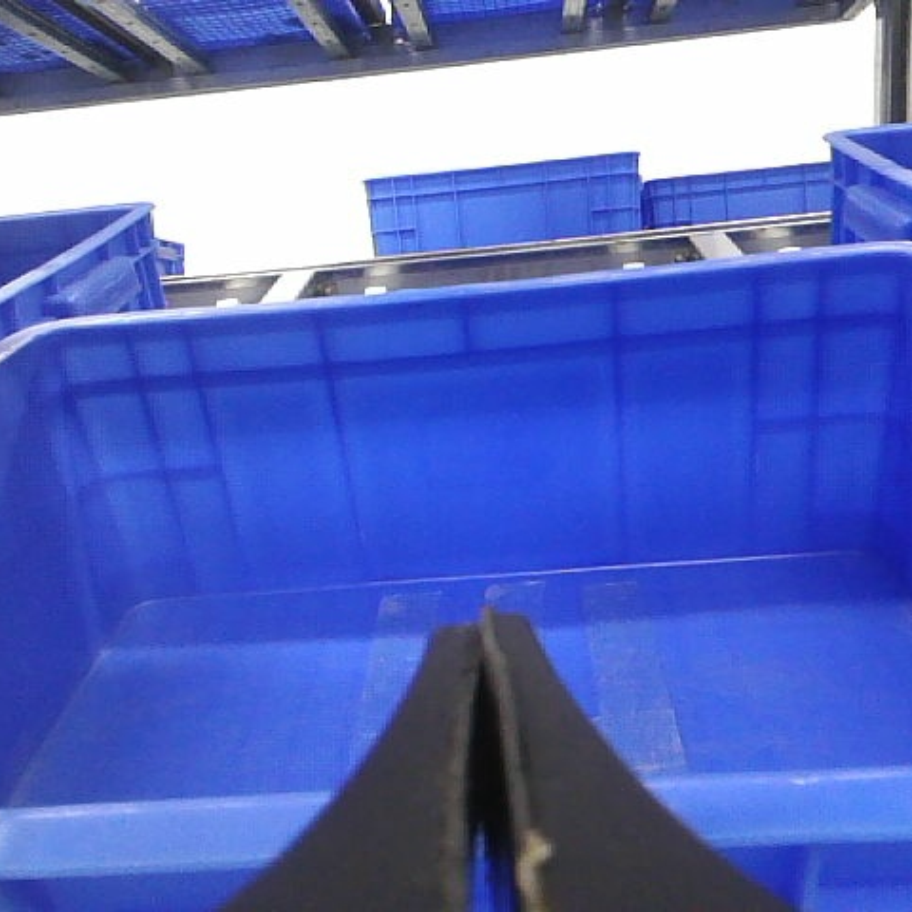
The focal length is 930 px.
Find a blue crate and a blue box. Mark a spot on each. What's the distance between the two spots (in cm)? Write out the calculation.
Blue crate: pixel (572, 198), depth ≈ 148.0 cm
Blue box: pixel (766, 489), depth ≈ 47.0 cm
Difference across the image ≈ 40.0 cm
Depth difference = 148.0 - 47.0 = 101.0 cm
Total distance = sqrt(difference across the image^2 + depth difference^2) = sqrt(40.0^2 + 101.0^2) = 108.6 cm
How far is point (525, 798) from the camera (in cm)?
7.6
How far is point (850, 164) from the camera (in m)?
0.66
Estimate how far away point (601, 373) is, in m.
0.45
